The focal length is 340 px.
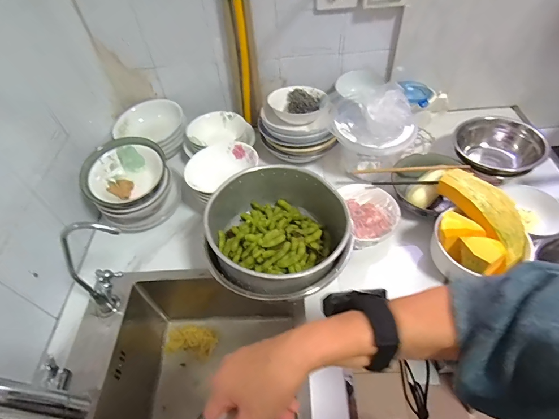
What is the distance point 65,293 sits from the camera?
2.003ft

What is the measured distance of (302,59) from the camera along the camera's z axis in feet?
2.68

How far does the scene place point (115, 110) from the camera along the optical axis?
86.8 cm

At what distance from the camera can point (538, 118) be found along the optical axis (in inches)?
37.11

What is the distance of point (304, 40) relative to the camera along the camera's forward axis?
78.3 cm

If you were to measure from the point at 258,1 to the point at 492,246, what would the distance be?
2.132 ft

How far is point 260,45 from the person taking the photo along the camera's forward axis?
79.1 centimetres

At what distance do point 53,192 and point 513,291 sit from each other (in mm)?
686

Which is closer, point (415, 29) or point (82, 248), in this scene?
point (82, 248)

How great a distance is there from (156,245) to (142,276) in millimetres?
69

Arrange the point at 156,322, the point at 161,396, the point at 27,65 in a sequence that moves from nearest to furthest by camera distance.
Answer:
the point at 27,65
the point at 161,396
the point at 156,322

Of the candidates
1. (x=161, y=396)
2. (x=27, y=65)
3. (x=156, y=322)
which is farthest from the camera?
(x=156, y=322)

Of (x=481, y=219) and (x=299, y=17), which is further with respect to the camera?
(x=299, y=17)

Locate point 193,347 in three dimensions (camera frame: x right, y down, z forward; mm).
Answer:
(-184, 297, 722)

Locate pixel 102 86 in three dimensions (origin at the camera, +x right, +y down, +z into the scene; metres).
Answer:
(-0.427, -0.296, 0.809)

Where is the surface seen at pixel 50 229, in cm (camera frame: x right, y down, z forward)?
(-40.1, 3.5, 58.9)

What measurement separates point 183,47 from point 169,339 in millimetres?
683

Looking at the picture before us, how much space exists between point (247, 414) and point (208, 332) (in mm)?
487

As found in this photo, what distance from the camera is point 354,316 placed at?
0.973ft

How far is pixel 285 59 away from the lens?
81.8cm

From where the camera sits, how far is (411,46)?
32.56 inches

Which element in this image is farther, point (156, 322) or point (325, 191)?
point (156, 322)

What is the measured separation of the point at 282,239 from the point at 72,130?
0.47 metres
